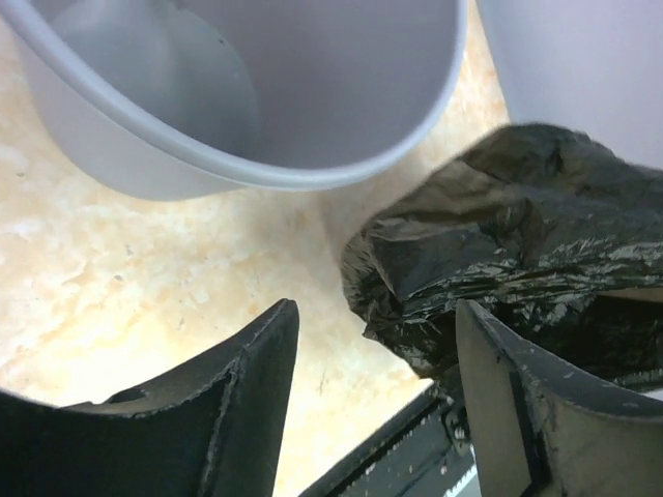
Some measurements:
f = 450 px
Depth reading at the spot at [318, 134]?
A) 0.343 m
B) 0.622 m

A) 0.343 m

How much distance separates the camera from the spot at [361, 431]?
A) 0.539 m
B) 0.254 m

A) 0.539 m

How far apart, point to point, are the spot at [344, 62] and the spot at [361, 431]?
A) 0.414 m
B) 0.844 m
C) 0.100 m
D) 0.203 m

A) 0.414 m

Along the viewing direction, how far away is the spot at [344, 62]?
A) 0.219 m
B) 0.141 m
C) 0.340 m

C) 0.340 m

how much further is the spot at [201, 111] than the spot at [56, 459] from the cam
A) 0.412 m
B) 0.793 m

A) 0.412 m

